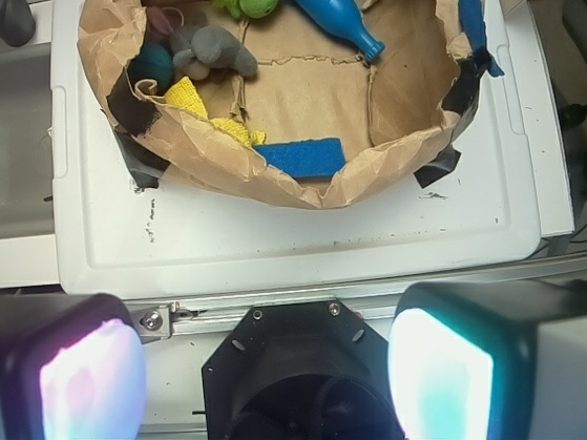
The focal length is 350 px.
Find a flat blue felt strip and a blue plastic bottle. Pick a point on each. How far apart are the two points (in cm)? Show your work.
Flat blue felt strip: at (300, 156), depth ≈ 26.5 cm
Blue plastic bottle: at (328, 0), depth ≈ 26.7 cm
Difference in the image plane ≈ 12.6 cm
Depth difference = 26.7 − 26.5 = 0.2 cm
Distance = √(difference in the image plane² + depth difference²) = √(12.6² + 0.2²) = 12.6 cm
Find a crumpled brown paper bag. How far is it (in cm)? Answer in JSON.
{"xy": [281, 182], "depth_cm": 15.6}
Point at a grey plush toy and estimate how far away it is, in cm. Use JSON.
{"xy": [209, 46], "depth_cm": 24.0}
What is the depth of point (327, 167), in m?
0.263
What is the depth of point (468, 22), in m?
0.179
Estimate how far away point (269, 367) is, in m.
0.224
